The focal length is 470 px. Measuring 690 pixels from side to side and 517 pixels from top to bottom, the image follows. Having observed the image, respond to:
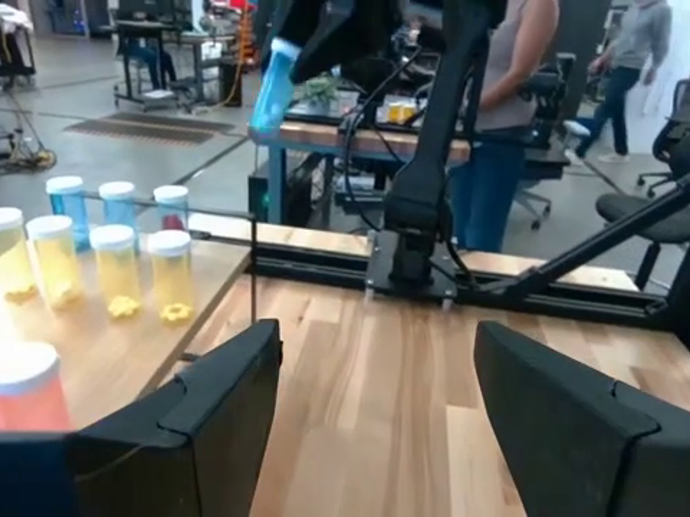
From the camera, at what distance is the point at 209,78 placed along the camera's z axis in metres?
5.611

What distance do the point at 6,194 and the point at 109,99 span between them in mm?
2859

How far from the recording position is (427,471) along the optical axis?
401mm

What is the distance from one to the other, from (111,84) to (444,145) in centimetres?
623.2

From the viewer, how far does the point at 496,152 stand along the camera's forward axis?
1.578m

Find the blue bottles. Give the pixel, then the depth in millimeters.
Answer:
[69,201], 376 millimeters

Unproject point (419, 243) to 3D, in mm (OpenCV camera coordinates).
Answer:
(100, -20, 631)

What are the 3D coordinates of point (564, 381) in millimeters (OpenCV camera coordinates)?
(36, 20, 75)

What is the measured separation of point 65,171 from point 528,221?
324.8 cm

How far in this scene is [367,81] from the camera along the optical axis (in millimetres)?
1532

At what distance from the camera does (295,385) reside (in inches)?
19.06

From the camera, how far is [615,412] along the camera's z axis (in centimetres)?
6.5

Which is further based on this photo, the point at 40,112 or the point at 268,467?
the point at 40,112

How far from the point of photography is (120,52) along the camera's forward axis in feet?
17.011

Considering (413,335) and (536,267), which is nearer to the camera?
(413,335)

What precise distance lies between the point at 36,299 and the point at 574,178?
4.304m

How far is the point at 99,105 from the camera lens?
509.2 cm

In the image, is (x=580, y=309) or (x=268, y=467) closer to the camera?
(x=268, y=467)
